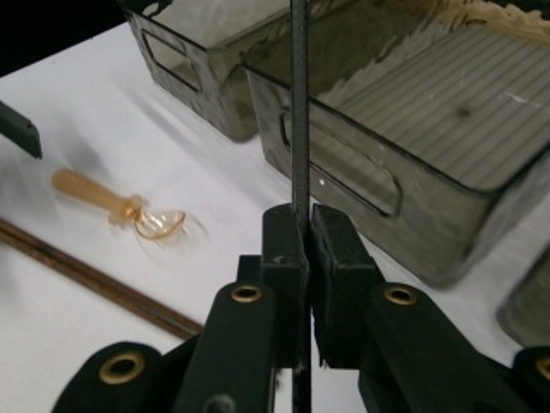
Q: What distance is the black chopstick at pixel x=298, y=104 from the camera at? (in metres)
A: 0.100m
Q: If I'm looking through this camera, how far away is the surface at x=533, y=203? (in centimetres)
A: 19.9cm
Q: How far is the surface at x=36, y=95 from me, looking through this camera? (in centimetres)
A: 38.2cm
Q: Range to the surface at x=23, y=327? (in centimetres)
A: 21.1cm
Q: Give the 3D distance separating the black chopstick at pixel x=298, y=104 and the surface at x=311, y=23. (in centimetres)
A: 18.3cm
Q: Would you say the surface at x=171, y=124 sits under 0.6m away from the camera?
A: yep
